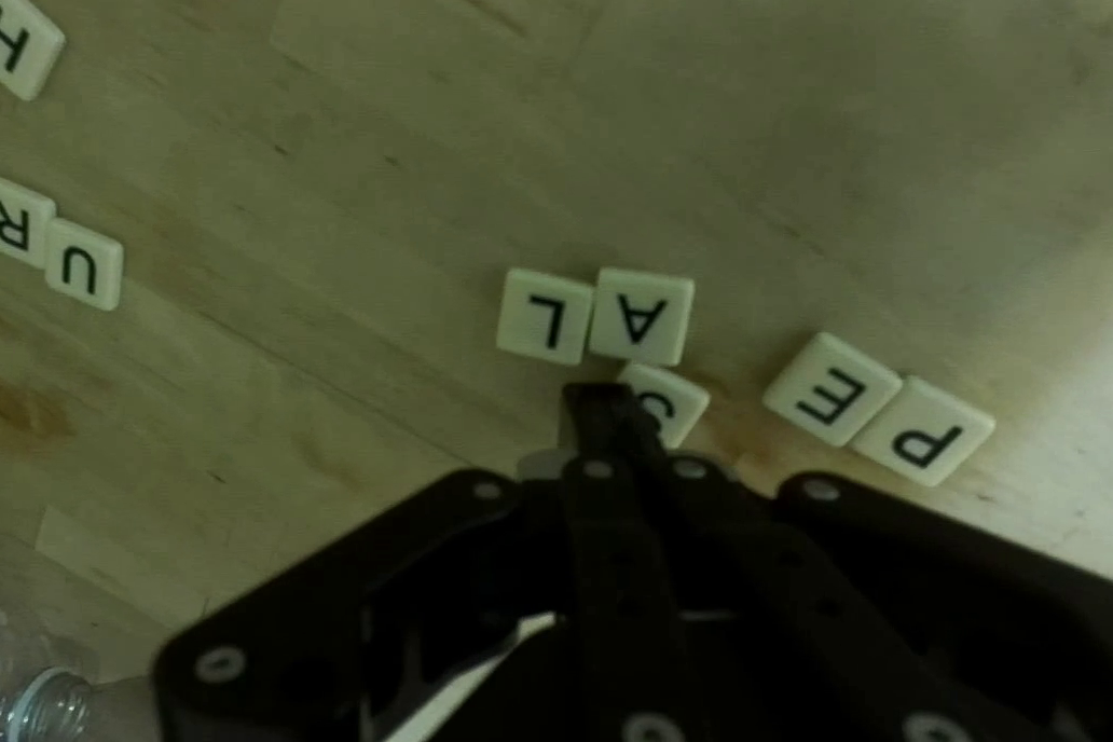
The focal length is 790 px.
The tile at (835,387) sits 158 mm from the camera.
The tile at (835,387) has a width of 19 mm.
